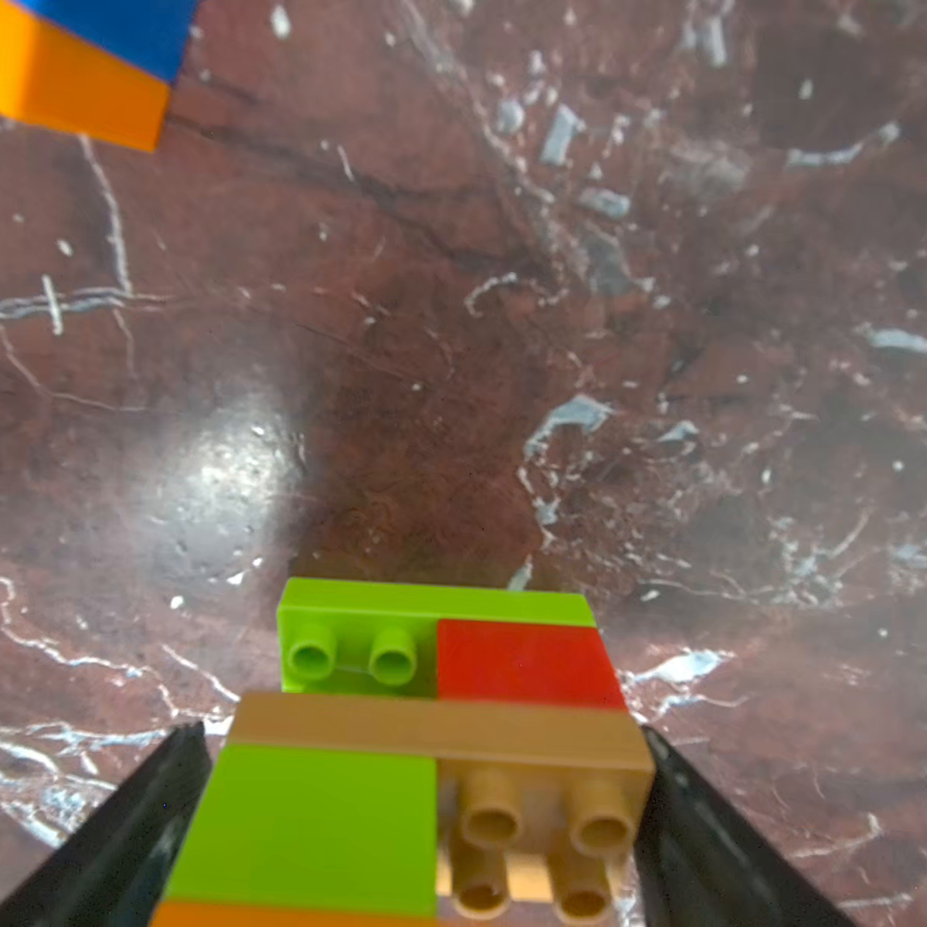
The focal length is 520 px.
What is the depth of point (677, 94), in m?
0.078
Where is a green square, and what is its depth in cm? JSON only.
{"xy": [358, 632], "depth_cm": 10.4}
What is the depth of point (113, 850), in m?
0.068
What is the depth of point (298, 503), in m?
0.105
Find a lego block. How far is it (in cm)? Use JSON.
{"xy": [311, 832], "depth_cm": 6.6}
